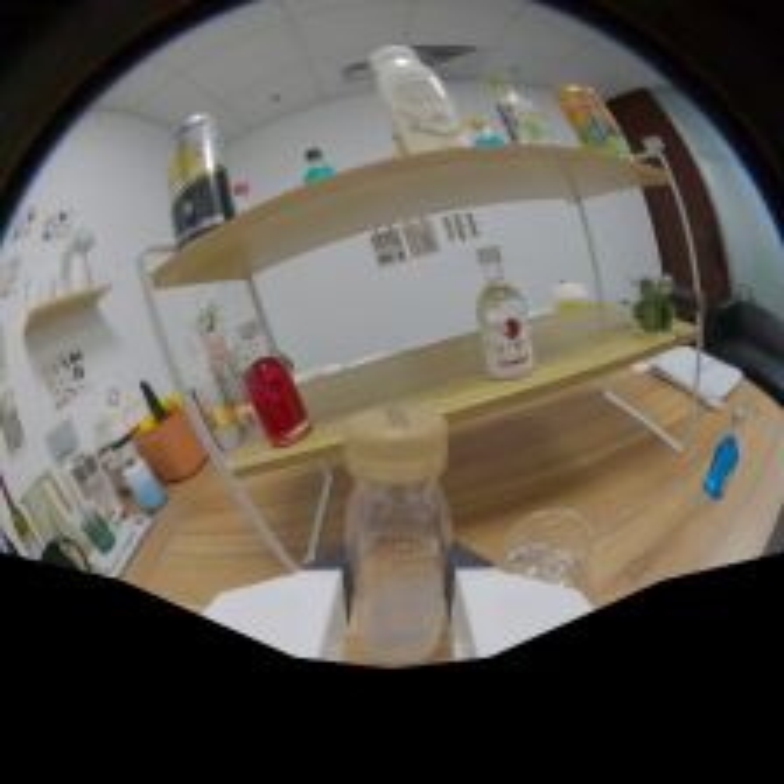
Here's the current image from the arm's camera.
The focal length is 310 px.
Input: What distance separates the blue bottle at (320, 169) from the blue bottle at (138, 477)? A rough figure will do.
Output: approximately 657 millimetres
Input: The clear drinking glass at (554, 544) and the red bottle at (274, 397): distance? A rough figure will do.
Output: approximately 245 millimetres
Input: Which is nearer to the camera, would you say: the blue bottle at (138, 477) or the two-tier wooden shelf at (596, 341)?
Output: the two-tier wooden shelf
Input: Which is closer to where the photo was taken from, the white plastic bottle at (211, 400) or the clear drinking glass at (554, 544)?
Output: the clear drinking glass
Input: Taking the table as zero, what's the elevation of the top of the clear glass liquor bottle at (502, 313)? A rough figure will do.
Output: approximately 248 millimetres
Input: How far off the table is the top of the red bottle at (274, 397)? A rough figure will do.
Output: approximately 222 millimetres
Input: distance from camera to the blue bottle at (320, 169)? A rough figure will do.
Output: approximately 246 millimetres
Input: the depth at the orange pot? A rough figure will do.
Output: approximately 554 millimetres
